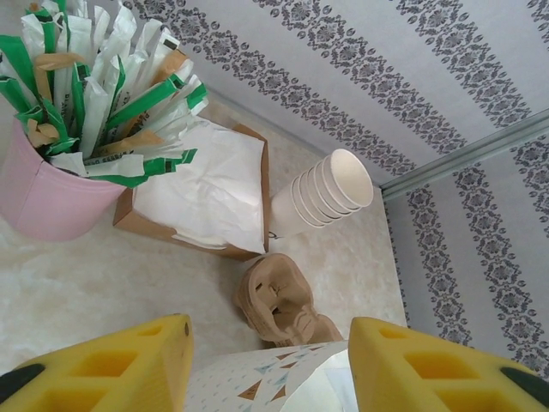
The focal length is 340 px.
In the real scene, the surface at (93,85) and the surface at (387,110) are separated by 25.3 in, point to point.
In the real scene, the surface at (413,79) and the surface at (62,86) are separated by 24.3 in, point to point.
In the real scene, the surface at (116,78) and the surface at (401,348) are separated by 9.5 in, point to point.
